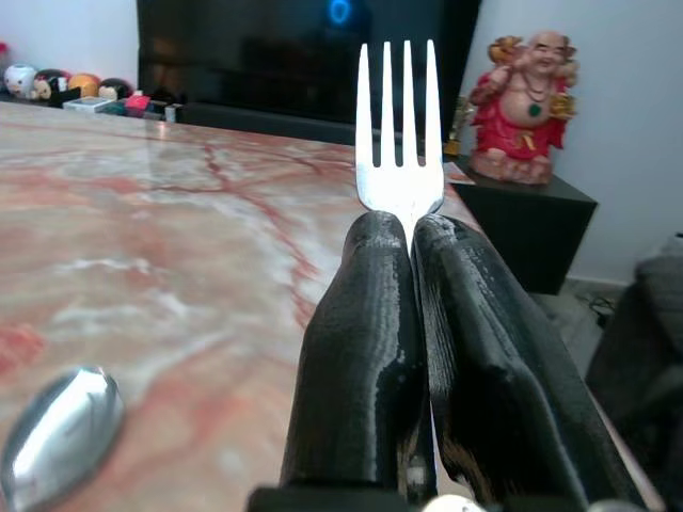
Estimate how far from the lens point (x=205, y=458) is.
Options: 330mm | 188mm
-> 188mm
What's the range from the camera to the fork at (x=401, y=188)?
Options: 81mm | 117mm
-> 117mm
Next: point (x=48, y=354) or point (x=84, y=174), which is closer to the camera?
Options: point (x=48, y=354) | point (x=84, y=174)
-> point (x=48, y=354)
